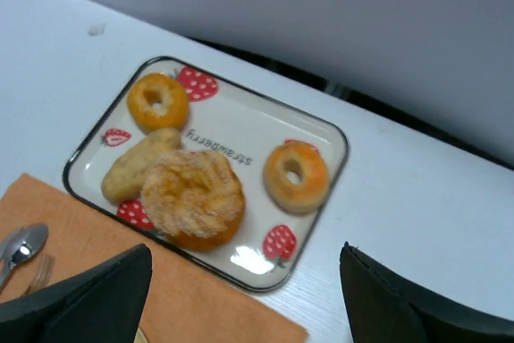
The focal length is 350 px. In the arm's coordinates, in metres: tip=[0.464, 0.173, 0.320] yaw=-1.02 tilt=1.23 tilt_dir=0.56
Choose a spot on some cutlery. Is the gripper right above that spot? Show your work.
Cutlery: at (26, 244)
Spot straight below the gripper: (262, 307)
Error right in the image ≈ -0.313 m
Error up in the image ≈ 0.079 m
Image right, in the arm's axes = (cos(yaw), sin(yaw)) = (cos(-1.02), sin(-1.02)) = (0.523, -0.852)
Image up, in the arm's axes = (-sin(yaw), cos(yaw)) = (0.852, 0.523)
Move = error right * image right + error up * image up = -0.313 * (0.523, -0.852) + 0.079 * (0.852, 0.523) = (-0.096, 0.308) m
New position = tip + move = (0.464, 0.173) + (-0.096, 0.308) = (0.368, 0.481) m
Length of the move = sqrt((-0.096)^2 + 0.308^2) = 0.323 m
Lined up (within 0.02 m)? 0.323 >= 0.02, so no
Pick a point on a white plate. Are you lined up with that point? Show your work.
White plate: at (235, 121)
Spot straight below the gripper: (262, 307)
Error right in the image ≈ -0.041 m
Error up in the image ≈ 0.264 m
Image right, in the arm's axes = (cos(yaw), sin(yaw)) = (cos(-1.02), sin(-1.02)) = (0.523, -0.852)
Image up, in the arm's axes = (-sin(yaw), cos(yaw)) = (0.852, 0.523)
Move = error right * image right + error up * image up = -0.041 * (0.523, -0.852) + 0.264 * (0.852, 0.523) = (0.203, 0.173) m
New position = tip + move = (0.464, 0.173) + (0.203, 0.173) = (0.667, 0.346) m
Length of the move = sqrt(0.203^2 + 0.173^2) = 0.267 m
Lined up (within 0.02 m)? 0.267 >= 0.02, so no
